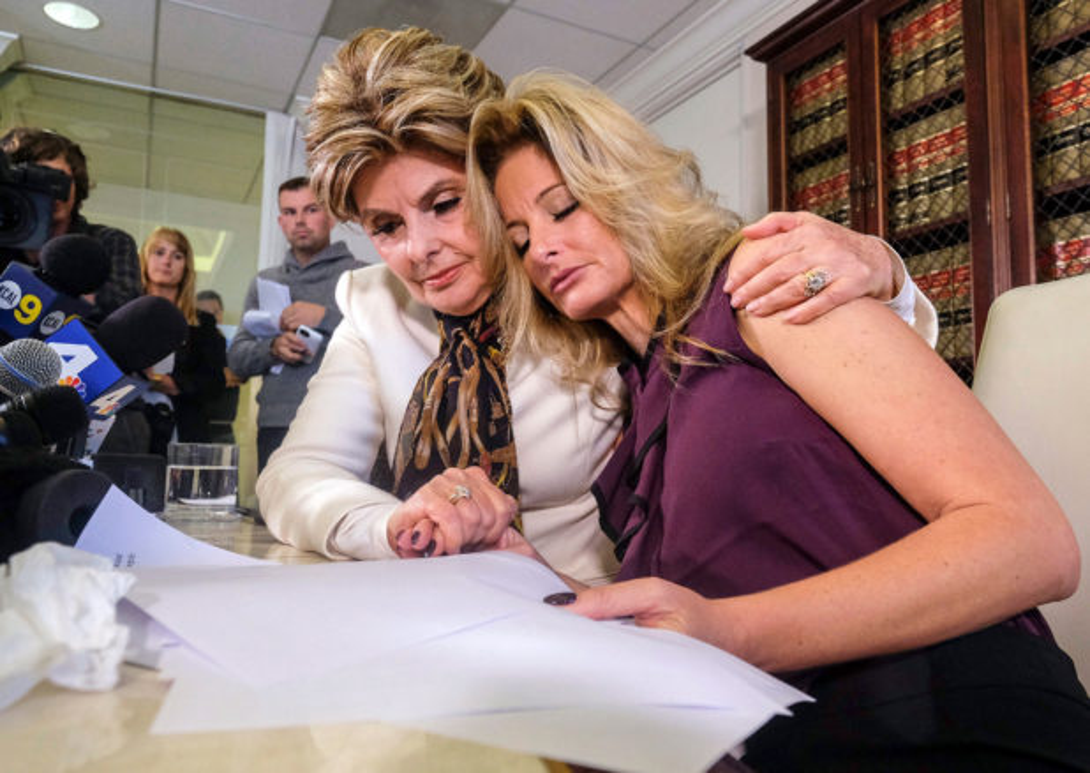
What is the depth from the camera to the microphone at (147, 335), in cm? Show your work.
Edges: (109, 357), (180, 310)
True size across the view ≈ 9.0 cm
Size in the image = √((180 - 109)² + (357 - 310)²) = 85 px
Focal length ≈ 770 px
Distance = focal length × true size / size in the image = 770 × 9.0 / 85 = 81.5 cm
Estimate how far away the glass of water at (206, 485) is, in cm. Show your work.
Edges: (201, 443), (201, 519)
True size across the view ≈ 14.2 cm
Size in the image = 519 - 443 = 76 px
Distance = focal length × true size / size in the image = 770 × 14.2 / 76 = 143.9 cm
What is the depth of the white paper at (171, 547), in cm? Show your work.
Edges: (110, 485), (274, 563)
True size across the view ≈ 13.9 cm
Size in the image = √((274 - 110)² + (563 - 485)²) = 182 px
Distance = focal length × true size / size in the image = 770 × 13.9 / 182 = 58.8 cm
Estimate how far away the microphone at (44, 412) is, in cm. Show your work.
Edges: (0, 424), (86, 409)
True size across the view ≈ 6.2 cm
Size in the image = √((86 - 0)² + (424 - 409)²) = 87 px
Distance = focal length × true size / size in the image = 770 × 6.2 / 87 = 54.9 cm
